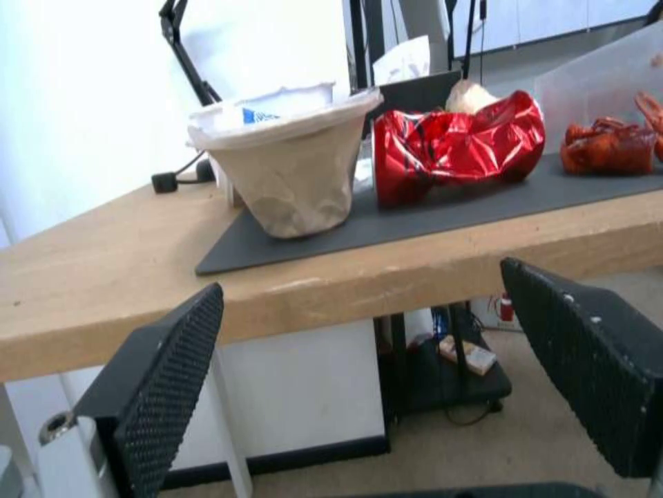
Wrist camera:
Prompt: Say the depth of the point at column 509, row 35. Reply in plain English.
Response: The depth of the point at column 509, row 35 is 234.8 centimetres.

Prompt: Say the depth of the point at column 177, row 135. Reply in plain English.
Response: The depth of the point at column 177, row 135 is 80.0 centimetres.

Prompt: Say the depth of the point at column 554, row 88. Reply in plain English.
Response: The depth of the point at column 554, row 88 is 29.3 centimetres.

Prompt: Say the depth of the point at column 419, row 23. Reply in plain English.
Response: The depth of the point at column 419, row 23 is 136.5 centimetres.

Prompt: Say the depth of the point at column 215, row 472. Reply in plain English.
Response: The depth of the point at column 215, row 472 is 105.7 centimetres.

